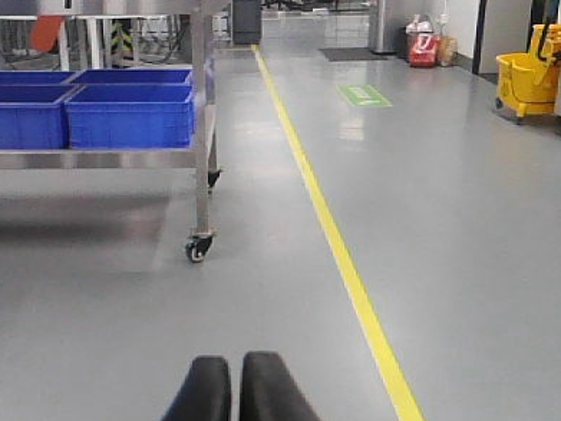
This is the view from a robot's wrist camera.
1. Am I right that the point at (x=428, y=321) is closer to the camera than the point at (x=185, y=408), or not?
No.
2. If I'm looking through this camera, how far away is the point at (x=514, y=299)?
It's 7.2 ft away.
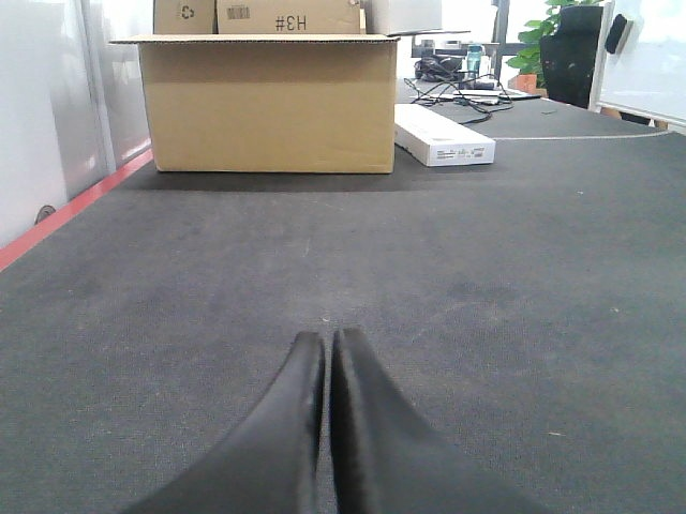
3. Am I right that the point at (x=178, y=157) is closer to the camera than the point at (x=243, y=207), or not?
No.
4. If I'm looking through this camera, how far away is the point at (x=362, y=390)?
It's 0.3 ft away.
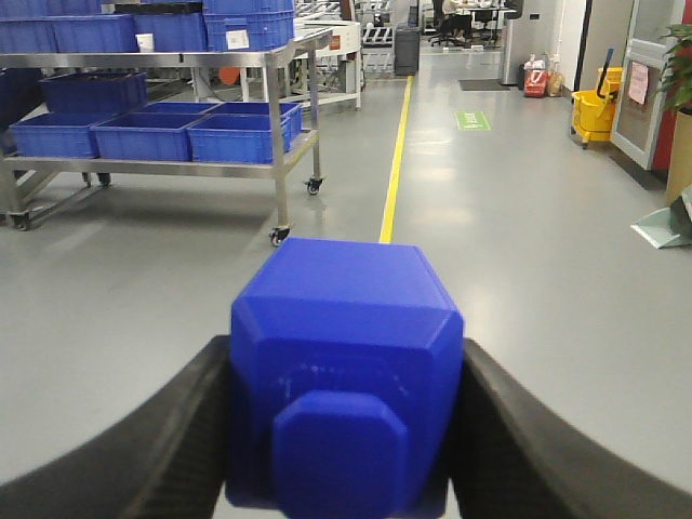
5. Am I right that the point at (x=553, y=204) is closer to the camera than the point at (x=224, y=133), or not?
No.
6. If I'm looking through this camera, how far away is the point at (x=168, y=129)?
It's 8.0 ft away.
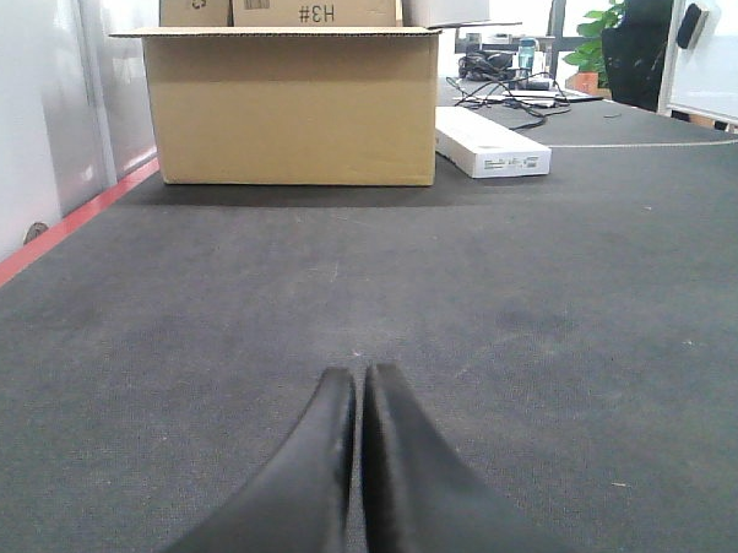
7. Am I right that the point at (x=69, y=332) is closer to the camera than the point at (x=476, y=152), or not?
Yes.
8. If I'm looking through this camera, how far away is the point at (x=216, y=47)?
It's 3.0 ft away.
